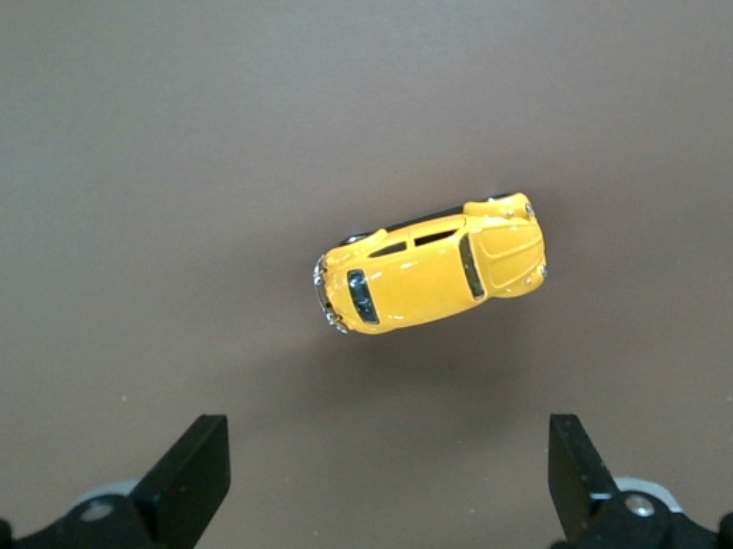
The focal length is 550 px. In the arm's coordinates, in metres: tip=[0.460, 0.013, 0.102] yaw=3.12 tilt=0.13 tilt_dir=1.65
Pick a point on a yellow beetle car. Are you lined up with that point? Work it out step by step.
Yellow beetle car: pixel (417, 271)
Where the gripper would land: (398, 321)
Error right in the picture ≈ 0.009 m
Error up in the picture ≈ 0.023 m
Picture right, in the arm's axes = (cos(yaw), sin(yaw)) = (cos(3.12), sin(3.12)) = (-1.000, 0.022)
Picture up, in the arm's axes = (-sin(yaw), cos(yaw)) = (-0.022, -1.000)
Move = error right × picture right + error up × picture up = 0.009 × (-1.000, 0.022) + 0.023 × (-0.022, -1.000) = (-0.010, -0.023) m
Target = tip + move = (0.460, 0.013) + (-0.010, -0.023) = (0.450, -0.010) m
Distance to move = √((-0.010)² + (-0.023)²) = 0.025 m
Lined up (within 0.02 m)? 0.025 ≥ 0.02, so no
